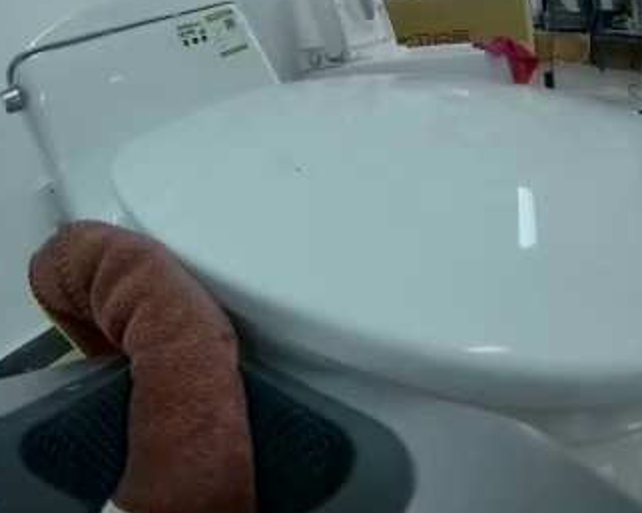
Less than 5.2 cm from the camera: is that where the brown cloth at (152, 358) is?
No.

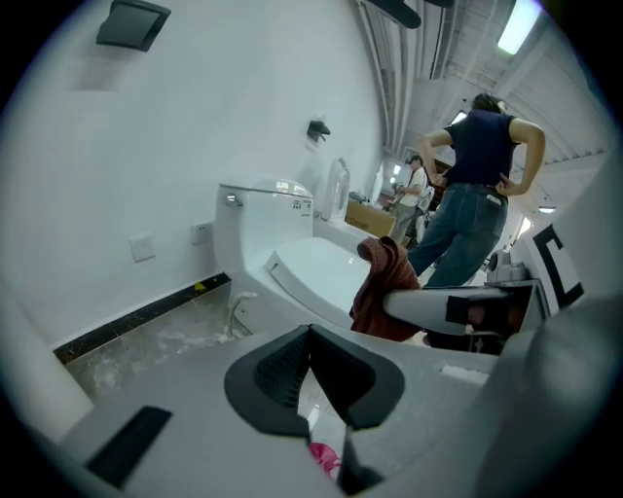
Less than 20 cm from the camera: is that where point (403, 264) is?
Yes.

